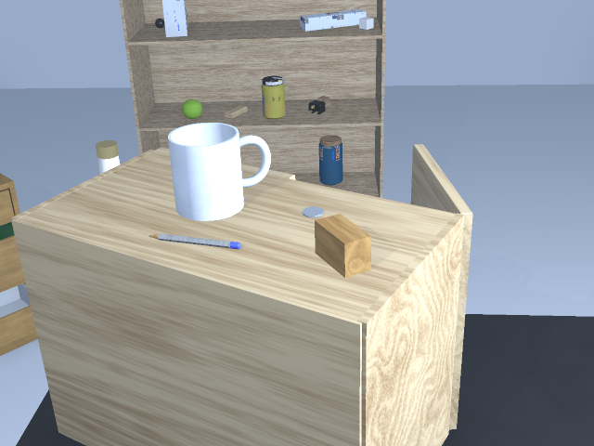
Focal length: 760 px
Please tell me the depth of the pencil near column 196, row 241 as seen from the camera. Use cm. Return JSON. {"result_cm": 78.1}
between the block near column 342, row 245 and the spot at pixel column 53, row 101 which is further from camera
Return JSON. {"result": "spot at pixel column 53, row 101"}
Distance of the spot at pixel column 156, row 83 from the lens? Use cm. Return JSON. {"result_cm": 253.5}
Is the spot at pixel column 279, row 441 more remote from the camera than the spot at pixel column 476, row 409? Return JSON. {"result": false}
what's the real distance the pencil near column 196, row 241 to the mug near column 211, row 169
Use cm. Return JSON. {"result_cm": 8.0}
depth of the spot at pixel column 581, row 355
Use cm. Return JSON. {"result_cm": 109.6}
